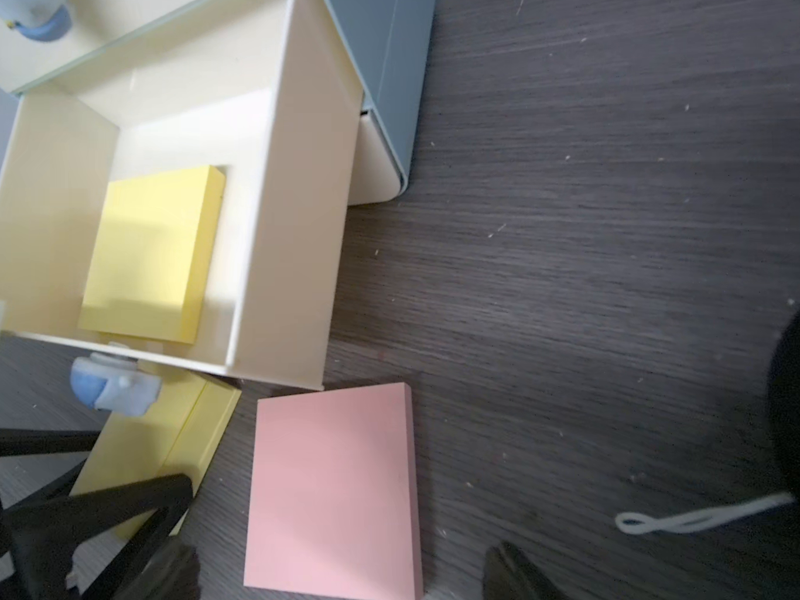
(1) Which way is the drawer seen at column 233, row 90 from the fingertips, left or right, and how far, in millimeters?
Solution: left: 56
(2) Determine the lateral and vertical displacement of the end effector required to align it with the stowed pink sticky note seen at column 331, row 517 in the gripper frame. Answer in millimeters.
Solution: left: 8; down: 47
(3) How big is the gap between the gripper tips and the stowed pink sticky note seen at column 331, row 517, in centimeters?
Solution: 7.0
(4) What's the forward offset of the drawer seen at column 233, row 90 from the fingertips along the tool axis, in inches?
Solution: 6.0
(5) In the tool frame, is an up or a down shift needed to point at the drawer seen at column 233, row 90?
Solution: up
